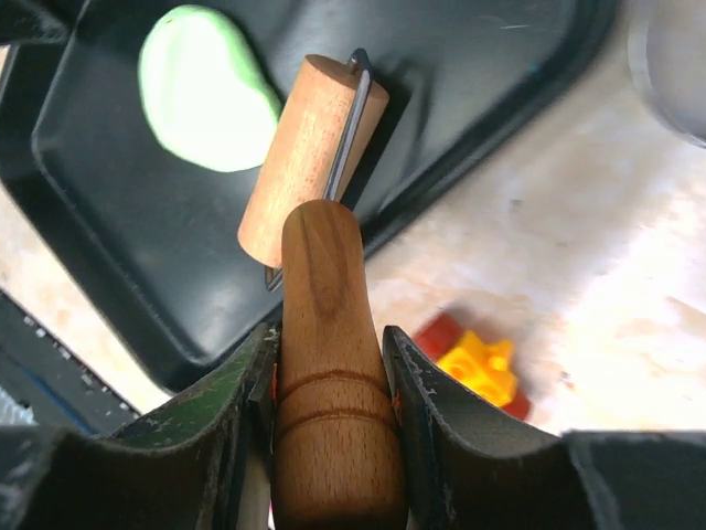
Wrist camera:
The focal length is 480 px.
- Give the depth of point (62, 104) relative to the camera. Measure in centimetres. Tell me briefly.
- Looking through the camera, point (62, 104) is about 31.9 cm away.
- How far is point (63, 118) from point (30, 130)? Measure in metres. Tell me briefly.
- A string stretched from point (63, 118) to point (30, 130) would measure 0.032 m.
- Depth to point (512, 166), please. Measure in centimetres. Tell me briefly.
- The estimated depth of point (512, 166) from the camera is 20.5 cm.
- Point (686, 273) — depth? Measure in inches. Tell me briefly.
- The range from the camera to point (686, 273) is 7.4 in.
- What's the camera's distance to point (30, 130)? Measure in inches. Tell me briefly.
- The estimated depth of point (30, 130) from the camera is 13.1 in.
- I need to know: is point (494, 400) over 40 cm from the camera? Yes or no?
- no
